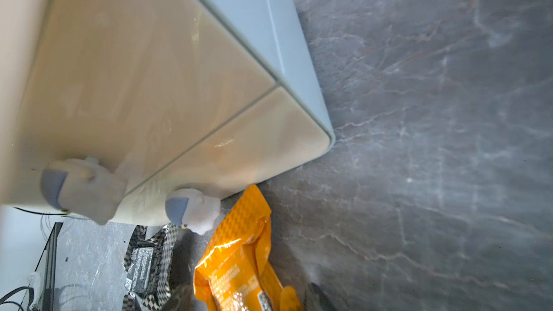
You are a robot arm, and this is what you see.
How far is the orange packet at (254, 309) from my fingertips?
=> 0.9 cm
